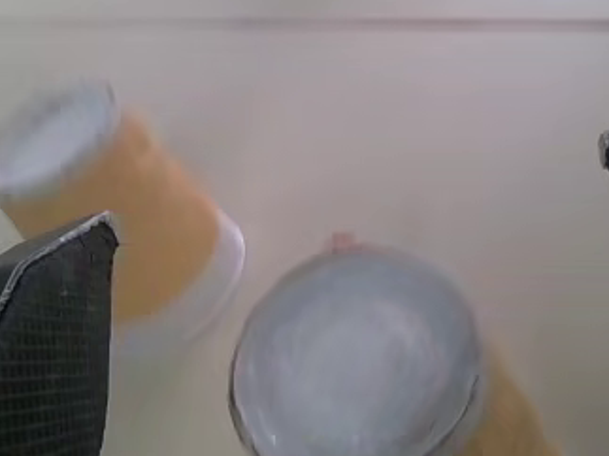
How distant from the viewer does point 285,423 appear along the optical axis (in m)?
0.134

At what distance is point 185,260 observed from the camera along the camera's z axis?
265mm

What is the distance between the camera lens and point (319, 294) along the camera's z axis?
14.5 cm

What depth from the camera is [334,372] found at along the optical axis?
0.447ft

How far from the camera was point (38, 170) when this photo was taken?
0.234 metres
